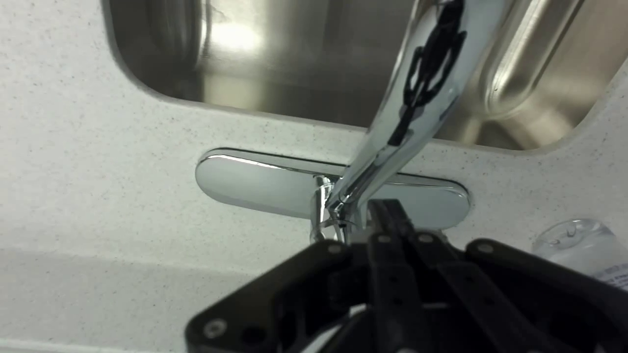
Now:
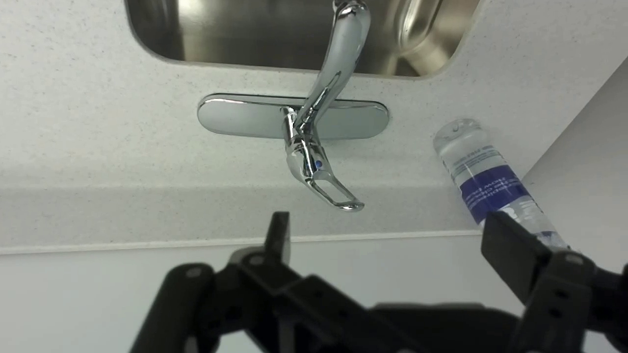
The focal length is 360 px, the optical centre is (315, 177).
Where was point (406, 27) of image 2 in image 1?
[496, 86]
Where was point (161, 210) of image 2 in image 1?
[134, 297]
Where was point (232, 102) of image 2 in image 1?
[244, 161]
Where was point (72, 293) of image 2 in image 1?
out of view
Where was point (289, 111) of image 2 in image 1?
[324, 181]
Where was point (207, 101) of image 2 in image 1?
[210, 157]
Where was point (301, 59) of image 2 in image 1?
[350, 115]
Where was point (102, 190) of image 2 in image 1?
[70, 259]
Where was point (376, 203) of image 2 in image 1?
hidden
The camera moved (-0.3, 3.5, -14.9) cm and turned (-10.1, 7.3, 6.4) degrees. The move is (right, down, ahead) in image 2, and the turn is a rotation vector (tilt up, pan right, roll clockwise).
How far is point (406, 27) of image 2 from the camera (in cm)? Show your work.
In image 1: (496, 86)
Lens distortion: small
Corrected for the turn = (496, 86) rotated by (10.1, -7.3, -6.4) degrees = (437, 4)
Parallax in x = 437 - 406 = 31 px
Pixels from centre = 437 - 315 = 122 px
Depth = (focal length · move right - pixels from centre · move ahead) / parallax = (360 · (-0.3) - 122 · (-14.9)) / 31 = (-108 - (-1817.8)) / 31 = 1709.8 / 31 = 55.2 cm
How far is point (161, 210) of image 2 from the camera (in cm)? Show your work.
In image 1: (134, 297)
Lens distortion: small
Corrected for the turn = (134, 297) rotated by (10.1, -7.3, -6.4) degrees = (95, 258)
Parallax in x = 95 - 161 = -66 px
Pixels from centre = 95 - 315 = -220 px
Depth = (focal length · move right - pixels from centre · move ahead) / parallax = (360 · (-0.3) - (-220) · (-14.9)) / (-66) = (-108 - 3278) / (-66) = -3386 / (-66) = 51.3 cm
